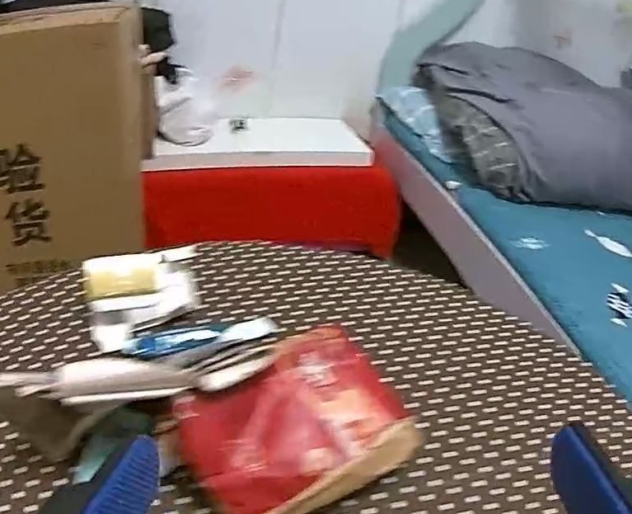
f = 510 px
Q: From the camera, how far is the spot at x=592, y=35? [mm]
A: Around 1718 millimetres
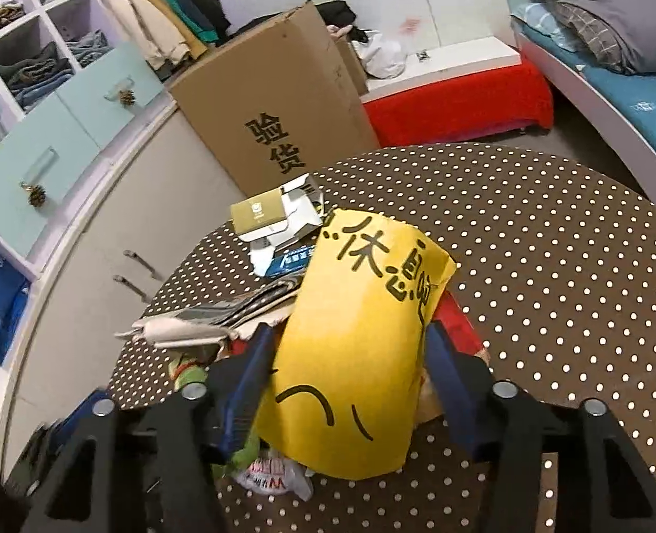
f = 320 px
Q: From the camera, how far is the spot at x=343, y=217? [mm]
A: Around 110 millimetres
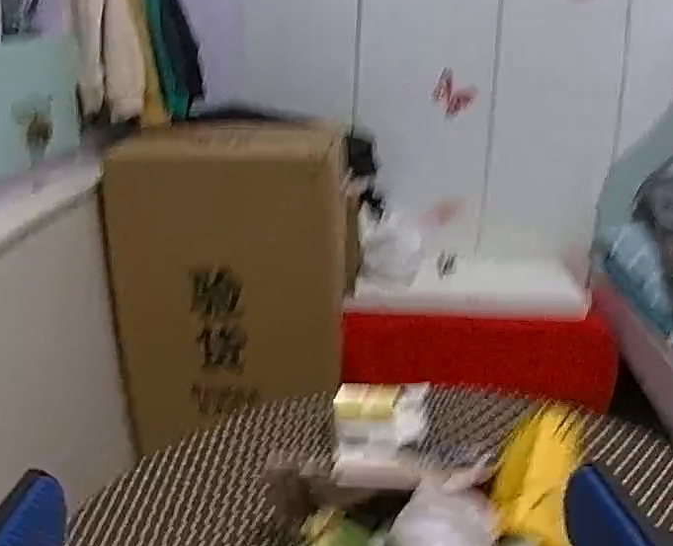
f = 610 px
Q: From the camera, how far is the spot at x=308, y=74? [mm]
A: Around 1678 millimetres
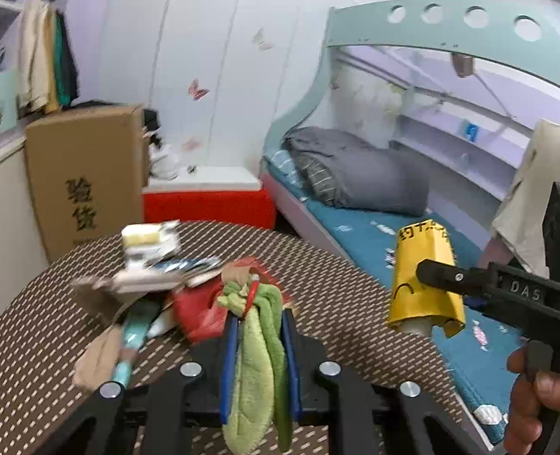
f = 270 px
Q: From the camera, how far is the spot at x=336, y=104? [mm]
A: Around 1756 millimetres
